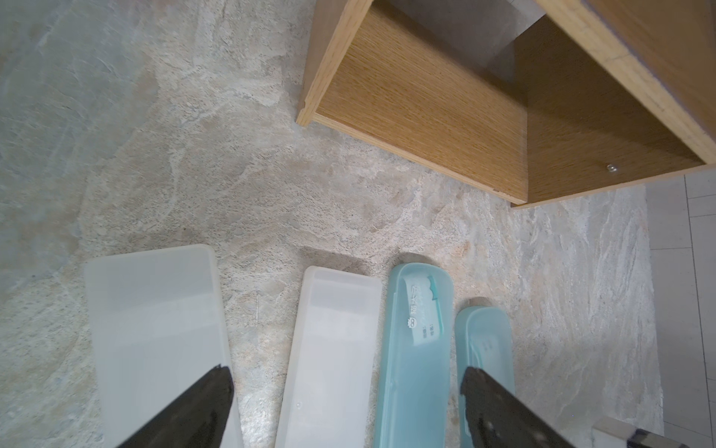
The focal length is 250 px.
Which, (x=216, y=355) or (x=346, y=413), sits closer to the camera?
(x=216, y=355)

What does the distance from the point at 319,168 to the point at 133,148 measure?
13.8 centimetres

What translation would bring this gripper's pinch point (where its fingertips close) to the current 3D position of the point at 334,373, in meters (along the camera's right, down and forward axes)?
(-0.012, 0.059, 0.115)

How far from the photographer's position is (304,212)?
0.740 ft

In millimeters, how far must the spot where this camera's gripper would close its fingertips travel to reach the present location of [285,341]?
129

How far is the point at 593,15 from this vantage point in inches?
4.50

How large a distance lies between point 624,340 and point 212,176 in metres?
0.695

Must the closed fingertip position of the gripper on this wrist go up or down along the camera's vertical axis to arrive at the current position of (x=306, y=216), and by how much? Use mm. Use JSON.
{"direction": "up", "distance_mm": 65}

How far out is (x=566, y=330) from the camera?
0.379m

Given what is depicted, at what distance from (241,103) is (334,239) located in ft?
0.442

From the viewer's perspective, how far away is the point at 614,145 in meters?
0.253

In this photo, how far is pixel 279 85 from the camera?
0.226 m

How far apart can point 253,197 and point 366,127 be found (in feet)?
0.387

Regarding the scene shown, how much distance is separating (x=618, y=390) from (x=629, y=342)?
0.091 m

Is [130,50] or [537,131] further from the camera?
[537,131]

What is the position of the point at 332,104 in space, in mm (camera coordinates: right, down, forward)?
(-14, -107, 221)

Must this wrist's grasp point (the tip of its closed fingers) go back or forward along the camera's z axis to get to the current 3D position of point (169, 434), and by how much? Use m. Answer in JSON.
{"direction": "back", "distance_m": 0.033}

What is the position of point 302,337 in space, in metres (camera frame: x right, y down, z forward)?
(-0.036, 0.076, 0.197)

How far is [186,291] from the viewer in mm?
162

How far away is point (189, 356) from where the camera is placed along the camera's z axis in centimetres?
16.3

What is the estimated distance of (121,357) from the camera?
0.152 meters

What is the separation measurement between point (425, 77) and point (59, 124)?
306 mm

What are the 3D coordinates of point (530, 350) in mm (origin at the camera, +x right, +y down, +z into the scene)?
(248, 147, 339)

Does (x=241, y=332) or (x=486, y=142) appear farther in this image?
(x=486, y=142)

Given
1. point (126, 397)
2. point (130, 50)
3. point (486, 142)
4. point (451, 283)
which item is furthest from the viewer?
point (486, 142)

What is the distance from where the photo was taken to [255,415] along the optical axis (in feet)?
0.634

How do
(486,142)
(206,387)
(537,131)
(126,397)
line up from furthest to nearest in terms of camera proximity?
1. (537,131)
2. (486,142)
3. (126,397)
4. (206,387)
